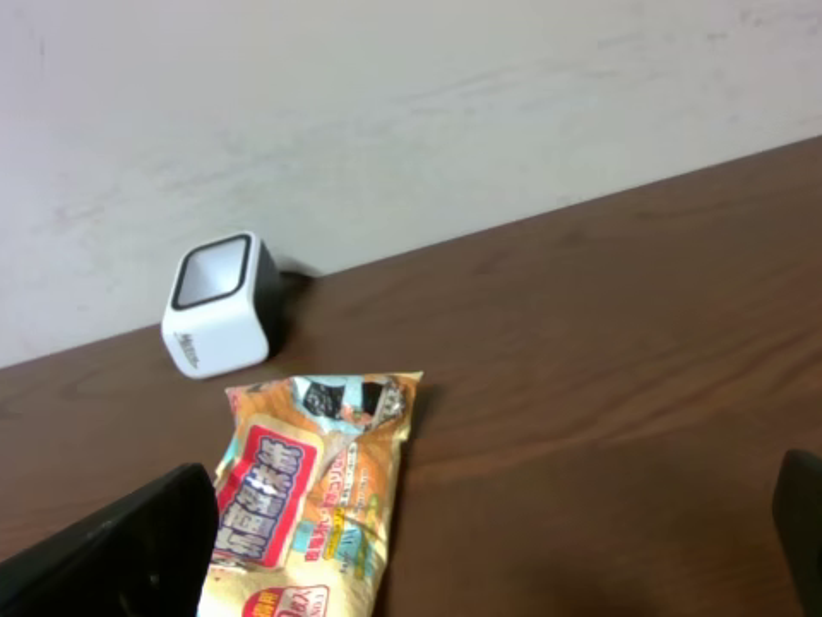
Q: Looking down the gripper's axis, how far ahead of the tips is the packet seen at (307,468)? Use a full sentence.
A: Looking down the gripper's axis, the fingertips are behind the packet seen at (307,468) by 17.2 cm.
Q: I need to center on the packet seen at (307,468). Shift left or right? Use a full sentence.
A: The lateral correction needed for the packet seen at (307,468) is to the left.
